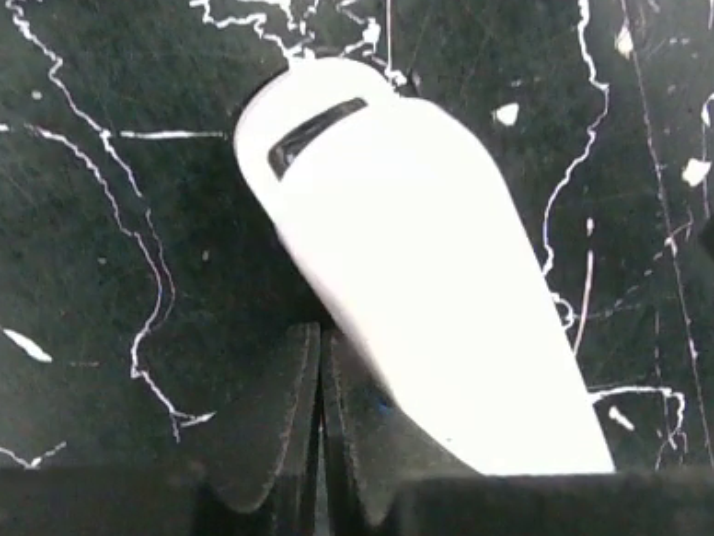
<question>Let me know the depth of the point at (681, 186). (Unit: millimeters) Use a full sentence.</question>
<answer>The point at (681, 186) has a depth from the camera of 160 mm.</answer>
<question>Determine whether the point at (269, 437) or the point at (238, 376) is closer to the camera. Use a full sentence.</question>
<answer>Between the point at (269, 437) and the point at (238, 376), the lens is nearest to the point at (269, 437).</answer>
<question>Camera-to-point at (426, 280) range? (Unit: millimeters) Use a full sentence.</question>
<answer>The camera sees the point at (426, 280) at a depth of 96 mm.</answer>
